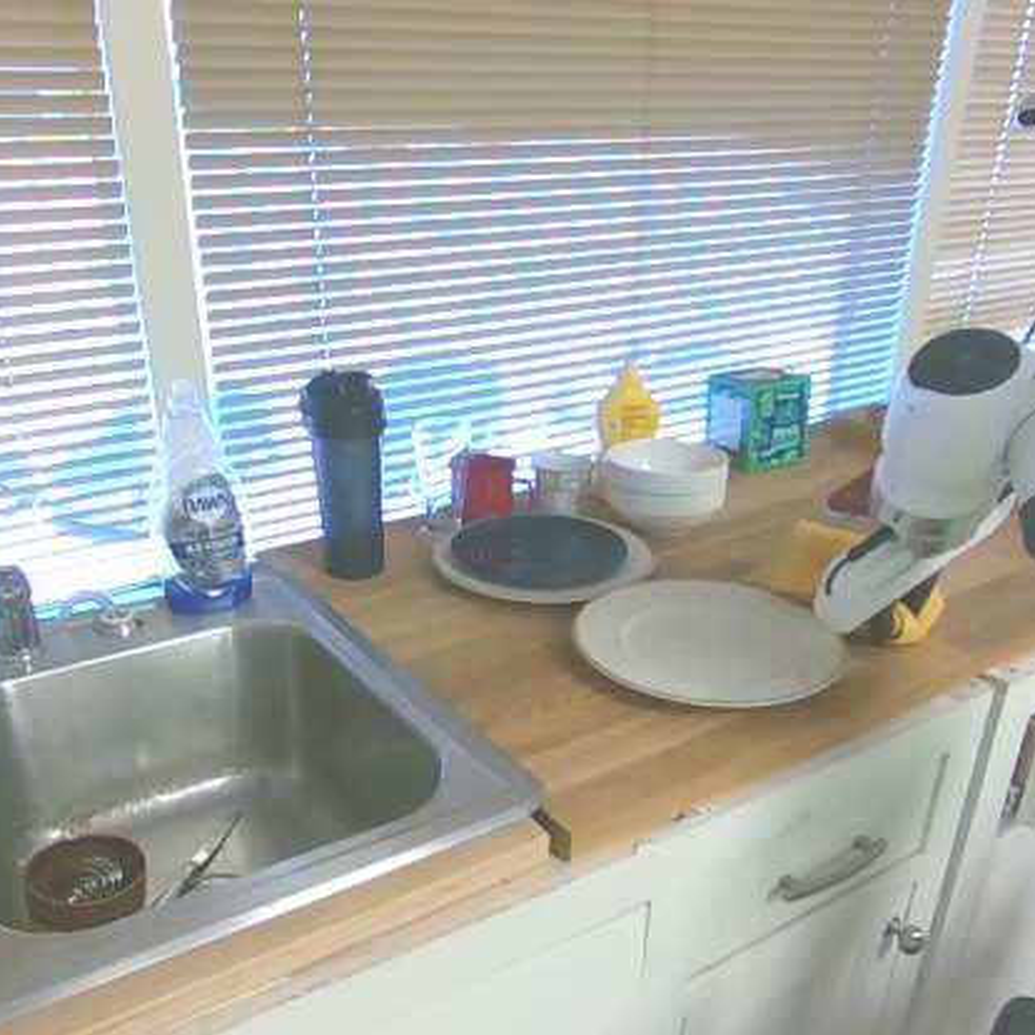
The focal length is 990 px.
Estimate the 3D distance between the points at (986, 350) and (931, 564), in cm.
23.1
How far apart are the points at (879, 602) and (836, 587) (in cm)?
6.0
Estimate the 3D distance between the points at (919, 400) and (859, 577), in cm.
16.7
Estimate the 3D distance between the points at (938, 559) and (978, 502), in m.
0.11
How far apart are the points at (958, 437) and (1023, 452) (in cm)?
5.3
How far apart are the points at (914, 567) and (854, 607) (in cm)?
6.8
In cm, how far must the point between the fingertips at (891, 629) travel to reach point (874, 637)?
3.5
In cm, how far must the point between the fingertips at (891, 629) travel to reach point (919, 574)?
11.7
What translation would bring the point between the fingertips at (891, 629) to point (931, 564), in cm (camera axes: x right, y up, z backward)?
-1.4, 6.0, 10.2
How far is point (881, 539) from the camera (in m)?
0.82
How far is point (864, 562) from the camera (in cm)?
82.9
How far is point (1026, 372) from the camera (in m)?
0.69
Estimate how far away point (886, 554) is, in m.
0.83
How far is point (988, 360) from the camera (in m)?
0.70
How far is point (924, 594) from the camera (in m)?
0.93
